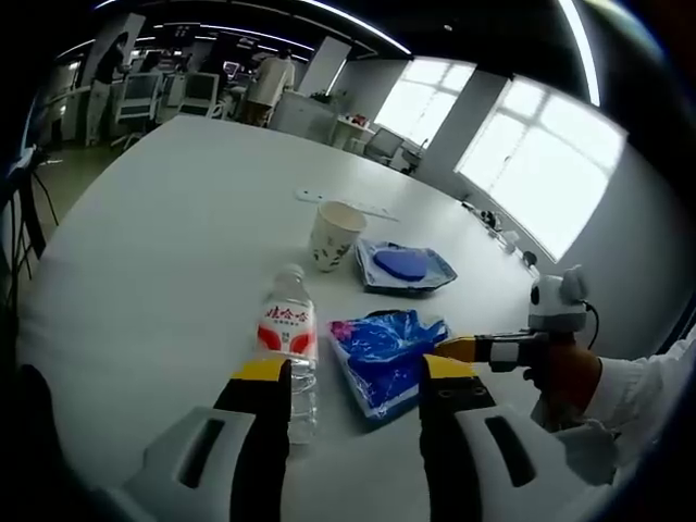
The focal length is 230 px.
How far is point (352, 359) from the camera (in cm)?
19.1
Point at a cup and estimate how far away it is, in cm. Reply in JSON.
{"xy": [336, 234], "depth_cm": 27.5}
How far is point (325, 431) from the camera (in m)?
0.158
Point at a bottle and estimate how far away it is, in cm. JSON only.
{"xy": [289, 337], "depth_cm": 16.0}
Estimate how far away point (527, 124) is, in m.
1.748
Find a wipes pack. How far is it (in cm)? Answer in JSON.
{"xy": [405, 266], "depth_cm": 39.4}
